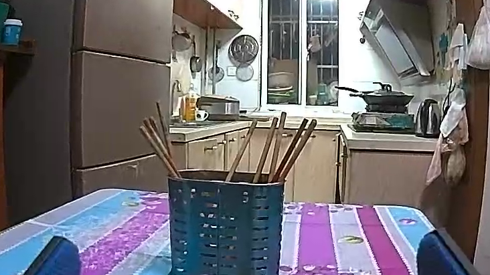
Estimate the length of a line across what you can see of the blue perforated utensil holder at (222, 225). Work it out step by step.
Actual size ≈ 14.1 cm
Edges: (170, 226), (280, 232)
Size in the image = √((280 − 170)² + (232 − 226)²) = 110 px
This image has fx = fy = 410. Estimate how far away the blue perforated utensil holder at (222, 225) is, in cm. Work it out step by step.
Depth = focal length × actual size ÷ size in the image = 410 × 14.1 ÷ 110 = 52.6 cm
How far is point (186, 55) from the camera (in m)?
3.427
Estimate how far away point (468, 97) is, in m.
1.574
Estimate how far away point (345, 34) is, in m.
3.812
